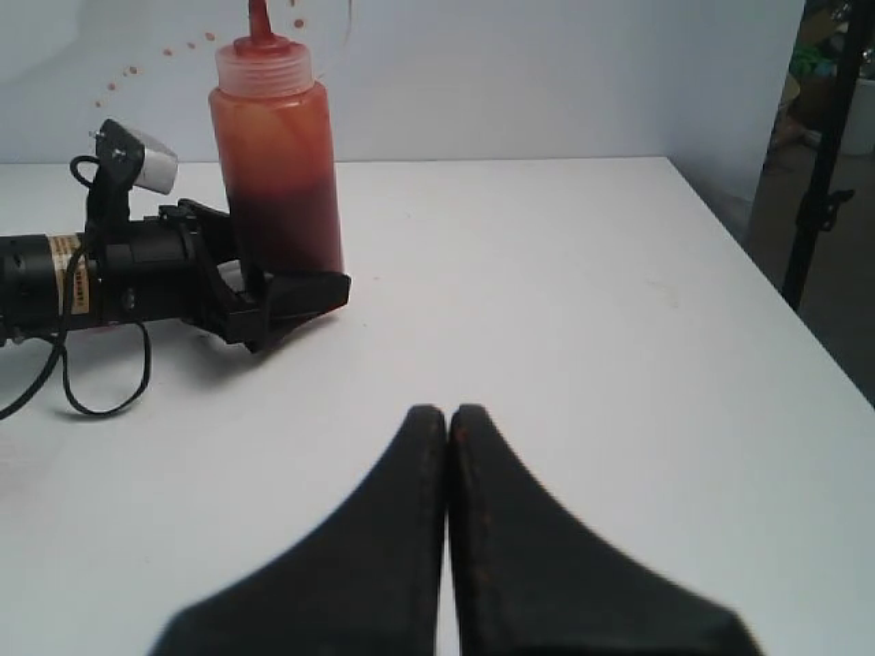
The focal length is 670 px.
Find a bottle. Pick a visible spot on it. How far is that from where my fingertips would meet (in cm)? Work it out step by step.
Where the fingertips would meet: at (445, 489), depth ≈ 12.0 cm
Bottle: at (276, 164), depth ≈ 42.9 cm
Ahead = object depth - fingertip depth = 42.9 - 12.0 = 30.9 cm
Right of the fingertips ≈ -10.3 cm
Down from the fingertips ≈ -12.0 cm
Total distance = sqrt(ahead^2 + right^2 + down^2) = sqrt(30.9^2 + (-10.3)^2 + (-12.0)^2) = 34.7 cm
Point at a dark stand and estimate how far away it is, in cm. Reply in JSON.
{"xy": [820, 179], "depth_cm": 71.8}
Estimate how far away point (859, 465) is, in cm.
35.5
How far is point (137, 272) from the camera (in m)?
0.366
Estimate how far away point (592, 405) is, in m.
0.392
